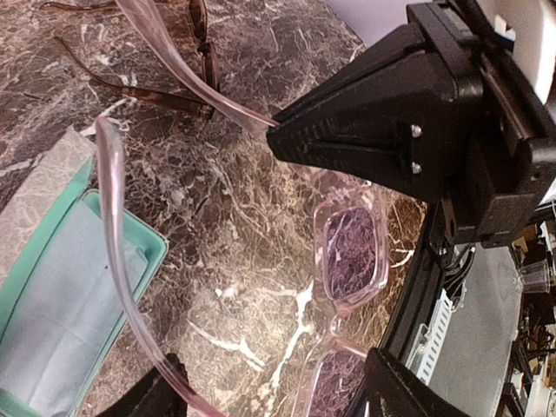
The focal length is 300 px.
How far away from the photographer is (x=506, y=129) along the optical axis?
69mm

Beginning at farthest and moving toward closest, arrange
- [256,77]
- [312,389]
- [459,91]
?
1. [256,77]
2. [312,389]
3. [459,91]

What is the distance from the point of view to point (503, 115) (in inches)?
2.70

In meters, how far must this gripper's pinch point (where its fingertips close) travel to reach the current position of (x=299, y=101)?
0.105

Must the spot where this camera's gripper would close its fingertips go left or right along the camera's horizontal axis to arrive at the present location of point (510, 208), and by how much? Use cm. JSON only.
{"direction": "right", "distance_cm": 7.3}

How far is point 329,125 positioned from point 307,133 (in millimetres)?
10

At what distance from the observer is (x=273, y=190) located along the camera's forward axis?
0.844ft

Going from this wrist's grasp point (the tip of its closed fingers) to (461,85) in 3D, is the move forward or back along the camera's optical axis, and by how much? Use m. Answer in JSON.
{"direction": "back", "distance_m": 0.021}

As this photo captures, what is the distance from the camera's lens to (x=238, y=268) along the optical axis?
222 mm

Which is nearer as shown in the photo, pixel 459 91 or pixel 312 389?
pixel 459 91

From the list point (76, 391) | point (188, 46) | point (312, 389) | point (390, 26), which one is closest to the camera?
point (76, 391)

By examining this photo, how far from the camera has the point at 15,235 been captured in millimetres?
85

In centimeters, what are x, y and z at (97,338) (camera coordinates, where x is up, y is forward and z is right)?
(-8.0, 15.2, -10.8)

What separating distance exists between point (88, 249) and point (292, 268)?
0.522 feet

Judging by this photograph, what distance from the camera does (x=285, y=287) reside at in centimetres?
23.9

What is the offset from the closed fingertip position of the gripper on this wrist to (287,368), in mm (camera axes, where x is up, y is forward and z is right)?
(-76, 128, 12)

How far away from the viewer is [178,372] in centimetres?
8.0

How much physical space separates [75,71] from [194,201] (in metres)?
0.149

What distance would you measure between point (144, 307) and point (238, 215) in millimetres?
100

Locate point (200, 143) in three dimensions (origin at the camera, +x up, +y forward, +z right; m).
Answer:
(0.053, 0.232, -0.057)

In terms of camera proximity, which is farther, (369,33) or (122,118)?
(369,33)

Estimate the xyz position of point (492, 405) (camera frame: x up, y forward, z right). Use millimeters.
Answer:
(-407, 406, 461)

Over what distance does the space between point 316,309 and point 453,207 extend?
0.175 meters

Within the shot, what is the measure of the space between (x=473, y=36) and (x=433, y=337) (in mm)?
364

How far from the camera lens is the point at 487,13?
0.231ft

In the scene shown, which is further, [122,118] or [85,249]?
[122,118]

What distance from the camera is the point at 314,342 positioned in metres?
0.240
